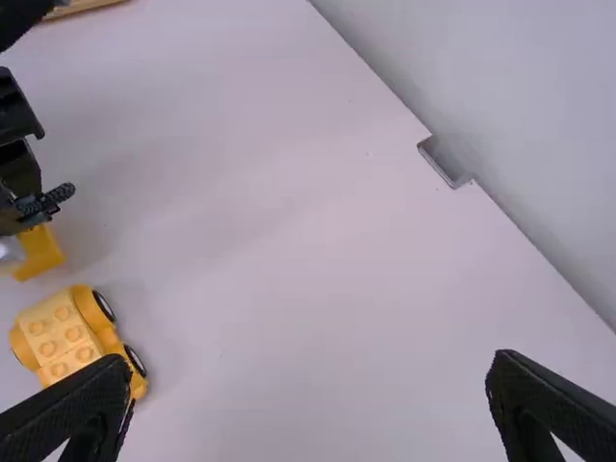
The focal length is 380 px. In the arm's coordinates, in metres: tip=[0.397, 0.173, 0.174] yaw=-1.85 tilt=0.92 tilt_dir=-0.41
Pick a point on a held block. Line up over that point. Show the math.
Held block: pixel (41, 252)
Where the gripper would land: (263, 404)
Gap right in the image ≈ -0.171 m
Gap up in the image ≈ 0.101 m
Image right, in the arm's axes = (cos(yaw), sin(yaw)) = (cos(-1.85), sin(-1.85)) = (-0.276, -0.961)
Image up, in the arm's axes = (-sin(yaw), cos(yaw)) = (0.961, -0.276)
Move = gap right × image right + gap up × image up = -0.171 × (-0.276, -0.961) + 0.101 × (0.961, -0.276) = (0.144, 0.136) m
Goal = tip + move = (0.397, 0.173) + (0.144, 0.136) = (0.541, 0.309) m
Distance to move = √(0.144² + 0.136²) = 0.198 m
Lined up before moving (within 0.02 m)? 0.198 ≥ 0.02, so no
